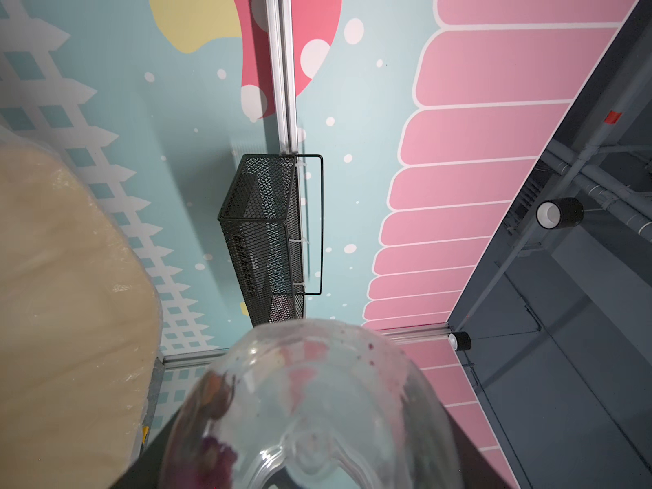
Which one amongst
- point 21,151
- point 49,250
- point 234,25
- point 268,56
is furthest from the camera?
point 268,56

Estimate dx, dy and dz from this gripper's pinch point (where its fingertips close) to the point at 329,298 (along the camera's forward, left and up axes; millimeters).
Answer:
(704, -12, -99)

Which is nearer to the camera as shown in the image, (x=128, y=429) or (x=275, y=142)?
(x=128, y=429)

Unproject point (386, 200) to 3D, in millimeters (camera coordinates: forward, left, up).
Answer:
(588, -128, 89)

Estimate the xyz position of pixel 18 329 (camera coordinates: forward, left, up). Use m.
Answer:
(0.231, 0.277, -0.071)

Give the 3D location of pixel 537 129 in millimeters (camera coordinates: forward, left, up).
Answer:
(530, -394, 203)

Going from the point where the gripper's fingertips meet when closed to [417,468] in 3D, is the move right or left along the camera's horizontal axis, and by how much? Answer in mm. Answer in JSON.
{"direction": "right", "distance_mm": 29}

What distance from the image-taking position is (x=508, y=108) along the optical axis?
0.489 m

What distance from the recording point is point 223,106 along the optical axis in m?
0.398

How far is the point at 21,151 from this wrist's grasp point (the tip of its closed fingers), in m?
0.189

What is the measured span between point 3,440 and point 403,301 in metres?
0.831

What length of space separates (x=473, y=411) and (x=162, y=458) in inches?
38.22

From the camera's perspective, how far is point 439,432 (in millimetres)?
71

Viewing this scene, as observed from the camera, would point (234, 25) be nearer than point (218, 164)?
Yes

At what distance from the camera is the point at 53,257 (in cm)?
20.6

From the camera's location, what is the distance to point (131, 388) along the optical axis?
0.237 meters

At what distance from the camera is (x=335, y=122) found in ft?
1.479

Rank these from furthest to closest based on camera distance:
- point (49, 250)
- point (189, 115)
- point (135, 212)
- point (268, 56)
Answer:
1. point (135, 212)
2. point (189, 115)
3. point (268, 56)
4. point (49, 250)

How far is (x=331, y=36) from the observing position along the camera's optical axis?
366 mm

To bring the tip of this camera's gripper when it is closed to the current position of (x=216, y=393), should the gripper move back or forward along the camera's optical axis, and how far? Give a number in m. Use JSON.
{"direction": "back", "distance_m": 0.021}

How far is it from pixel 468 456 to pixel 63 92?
1.751 feet

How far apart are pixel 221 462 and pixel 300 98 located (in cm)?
43.3

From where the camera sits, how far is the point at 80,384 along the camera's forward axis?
23.0 cm

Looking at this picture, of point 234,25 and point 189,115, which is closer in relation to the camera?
point 234,25

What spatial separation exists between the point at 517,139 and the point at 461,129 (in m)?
0.125

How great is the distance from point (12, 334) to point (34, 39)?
1.059 ft

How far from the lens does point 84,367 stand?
23.7 centimetres
